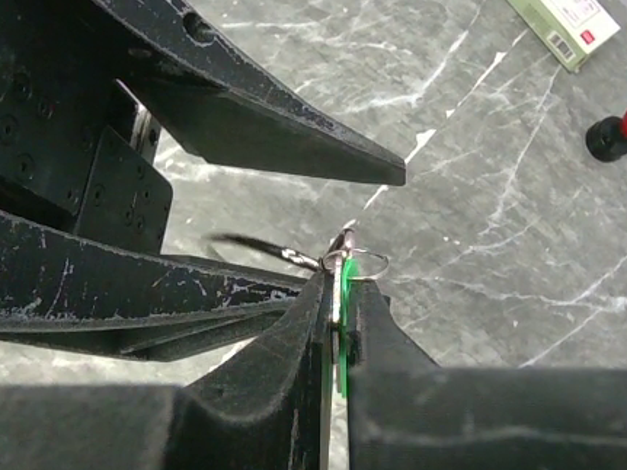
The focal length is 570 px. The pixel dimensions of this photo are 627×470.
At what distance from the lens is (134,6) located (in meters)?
0.14

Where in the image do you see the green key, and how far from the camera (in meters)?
(345, 285), 0.145 meters

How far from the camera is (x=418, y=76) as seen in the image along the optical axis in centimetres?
51.0

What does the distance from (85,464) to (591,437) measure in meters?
0.03

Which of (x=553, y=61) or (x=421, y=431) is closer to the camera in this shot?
(x=421, y=431)

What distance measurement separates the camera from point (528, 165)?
0.51 meters

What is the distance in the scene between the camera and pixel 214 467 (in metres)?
0.04

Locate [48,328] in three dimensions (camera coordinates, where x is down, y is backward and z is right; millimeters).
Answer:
(19, -121, -53)

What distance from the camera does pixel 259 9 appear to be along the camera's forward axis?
1.633 ft

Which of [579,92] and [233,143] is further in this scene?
[579,92]

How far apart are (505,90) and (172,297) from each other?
46.3cm

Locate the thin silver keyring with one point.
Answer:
(361, 259)

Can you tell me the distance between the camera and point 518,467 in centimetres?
3.5

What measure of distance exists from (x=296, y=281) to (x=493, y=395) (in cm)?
12.8

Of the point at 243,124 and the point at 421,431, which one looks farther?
the point at 243,124

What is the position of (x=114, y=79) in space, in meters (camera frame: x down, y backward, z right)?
(-0.043, -0.163, -0.055)

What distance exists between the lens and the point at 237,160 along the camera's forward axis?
200 millimetres

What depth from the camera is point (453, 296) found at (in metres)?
0.47

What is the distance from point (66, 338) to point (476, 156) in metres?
0.42
